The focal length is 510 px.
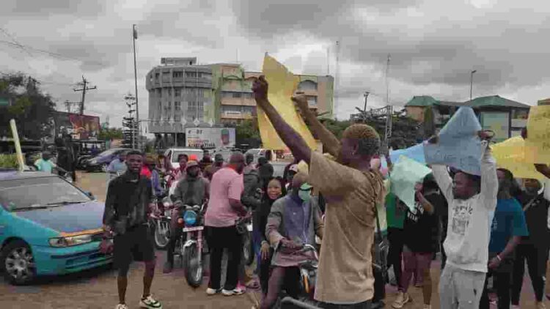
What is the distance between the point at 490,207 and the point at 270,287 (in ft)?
6.92

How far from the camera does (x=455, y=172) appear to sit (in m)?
4.25

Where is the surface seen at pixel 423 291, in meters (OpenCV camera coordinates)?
(1.72, 1.58, 5.85)

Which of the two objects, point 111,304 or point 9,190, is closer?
point 111,304

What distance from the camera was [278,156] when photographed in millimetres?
23500

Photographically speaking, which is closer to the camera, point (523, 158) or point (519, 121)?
point (523, 158)

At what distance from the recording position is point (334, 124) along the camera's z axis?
54094mm

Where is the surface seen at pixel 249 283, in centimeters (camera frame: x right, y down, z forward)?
(-35, 179, 702)

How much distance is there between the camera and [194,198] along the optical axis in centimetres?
787

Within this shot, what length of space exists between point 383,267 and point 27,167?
44.1 feet

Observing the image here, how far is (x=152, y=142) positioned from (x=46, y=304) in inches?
2192

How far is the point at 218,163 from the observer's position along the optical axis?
10031 mm

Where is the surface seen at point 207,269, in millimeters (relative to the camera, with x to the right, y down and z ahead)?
(-1053, 1782, 7844)

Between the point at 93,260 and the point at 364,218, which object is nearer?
the point at 364,218

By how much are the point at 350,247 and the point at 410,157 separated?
3.94 meters

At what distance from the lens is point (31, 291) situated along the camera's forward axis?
670cm

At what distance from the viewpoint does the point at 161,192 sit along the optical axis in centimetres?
1003

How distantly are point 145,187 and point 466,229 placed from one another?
3.67m

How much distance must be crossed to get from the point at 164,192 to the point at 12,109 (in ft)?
98.3

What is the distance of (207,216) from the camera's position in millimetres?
6617

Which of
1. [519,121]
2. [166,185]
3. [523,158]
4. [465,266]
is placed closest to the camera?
[465,266]

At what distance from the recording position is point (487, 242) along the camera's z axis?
3703 millimetres

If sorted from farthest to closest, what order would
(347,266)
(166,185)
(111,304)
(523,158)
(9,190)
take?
1. (166,185)
2. (9,190)
3. (111,304)
4. (523,158)
5. (347,266)
